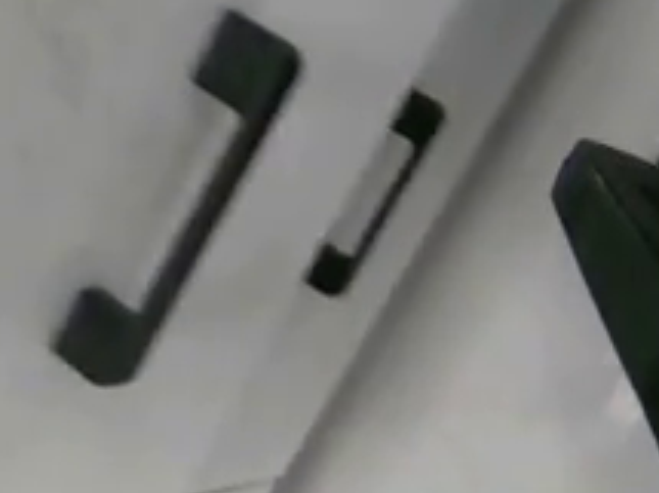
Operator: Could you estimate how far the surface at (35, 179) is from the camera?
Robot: 263 mm
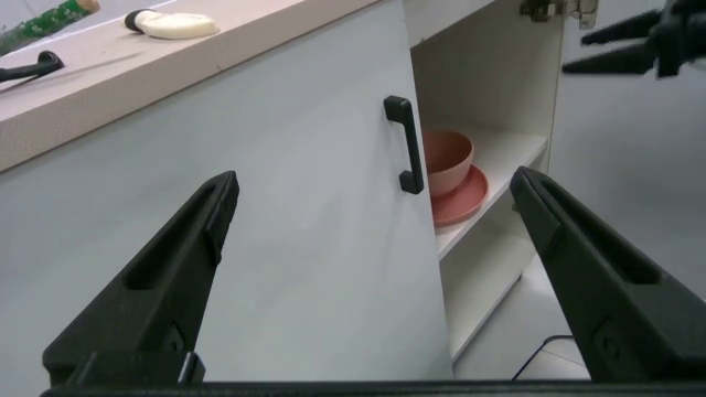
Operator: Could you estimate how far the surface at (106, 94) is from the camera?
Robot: 172 mm
